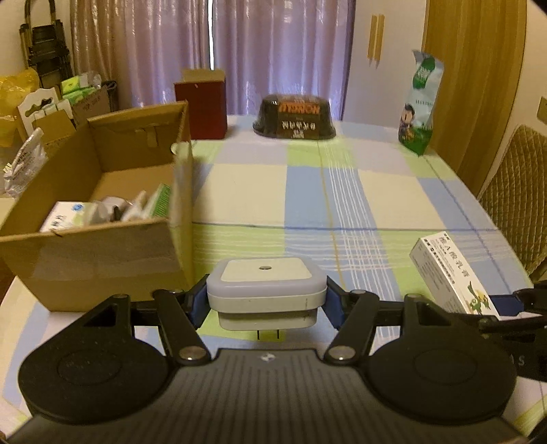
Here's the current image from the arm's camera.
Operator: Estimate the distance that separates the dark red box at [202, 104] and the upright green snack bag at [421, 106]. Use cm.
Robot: 53.1 centimeters.
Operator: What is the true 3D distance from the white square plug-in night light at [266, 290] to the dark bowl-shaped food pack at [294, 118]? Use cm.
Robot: 53.0 centimeters.
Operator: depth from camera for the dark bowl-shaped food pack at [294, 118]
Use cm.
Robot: 56.7 centimeters.
